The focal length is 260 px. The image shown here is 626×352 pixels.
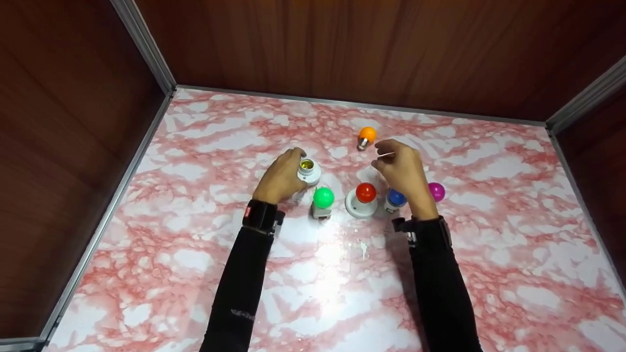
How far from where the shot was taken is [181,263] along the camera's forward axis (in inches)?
20.99

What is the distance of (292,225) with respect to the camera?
0.581 meters

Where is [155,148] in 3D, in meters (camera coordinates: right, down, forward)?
(-0.398, -0.077, 0.669)

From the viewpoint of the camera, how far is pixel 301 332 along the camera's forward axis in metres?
0.482

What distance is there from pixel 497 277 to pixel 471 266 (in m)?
0.054

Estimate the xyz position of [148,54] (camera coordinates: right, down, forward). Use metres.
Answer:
(-0.433, -0.336, 0.698)

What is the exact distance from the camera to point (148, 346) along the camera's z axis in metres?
0.462

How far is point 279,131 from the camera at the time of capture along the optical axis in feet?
2.338

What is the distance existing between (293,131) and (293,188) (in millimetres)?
240

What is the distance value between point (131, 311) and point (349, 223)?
18.40 inches

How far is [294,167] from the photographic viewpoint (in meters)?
0.534

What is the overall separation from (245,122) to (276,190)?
0.312 m

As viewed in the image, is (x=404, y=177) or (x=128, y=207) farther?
(x=128, y=207)

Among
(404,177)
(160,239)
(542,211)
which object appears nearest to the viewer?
(404,177)

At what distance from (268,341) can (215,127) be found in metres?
0.531

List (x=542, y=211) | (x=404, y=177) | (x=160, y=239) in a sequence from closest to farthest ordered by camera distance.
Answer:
(x=404, y=177)
(x=160, y=239)
(x=542, y=211)

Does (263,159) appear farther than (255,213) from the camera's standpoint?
Yes

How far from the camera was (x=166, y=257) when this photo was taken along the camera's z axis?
0.537 m

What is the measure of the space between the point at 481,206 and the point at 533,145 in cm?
28.5

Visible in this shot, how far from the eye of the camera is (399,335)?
19.09 inches

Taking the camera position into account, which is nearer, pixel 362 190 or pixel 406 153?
pixel 406 153

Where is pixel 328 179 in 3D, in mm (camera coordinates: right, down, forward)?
(52, 4, 645)

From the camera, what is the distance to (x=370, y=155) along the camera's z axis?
0.684 meters
